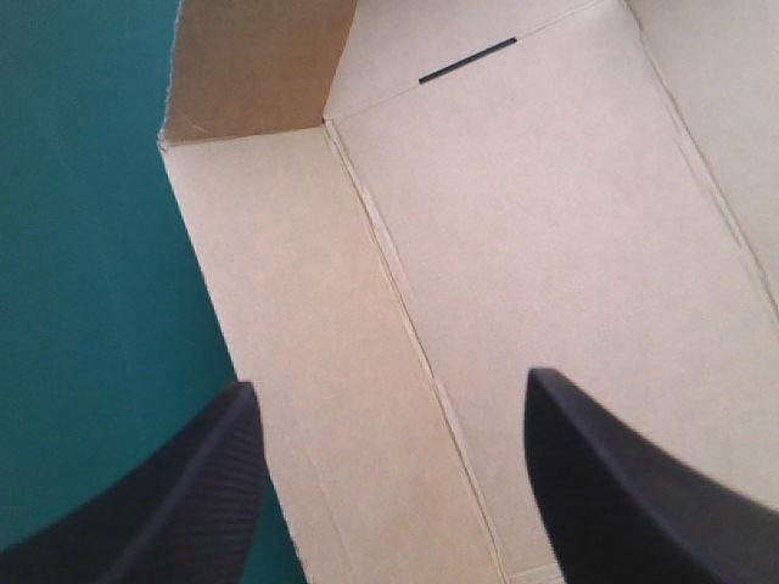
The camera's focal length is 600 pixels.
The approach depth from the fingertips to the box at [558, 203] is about 8.7 in.
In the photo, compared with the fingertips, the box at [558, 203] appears higher.
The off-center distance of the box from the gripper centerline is 3.8 in to the right.
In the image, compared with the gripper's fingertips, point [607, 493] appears lower.
